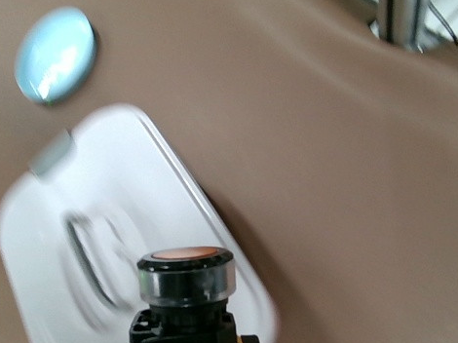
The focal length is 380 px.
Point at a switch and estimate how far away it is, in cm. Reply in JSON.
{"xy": [184, 298], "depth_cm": 12.2}
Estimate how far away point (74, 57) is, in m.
0.704
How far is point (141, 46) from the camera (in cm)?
65.7
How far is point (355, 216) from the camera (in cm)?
45.0
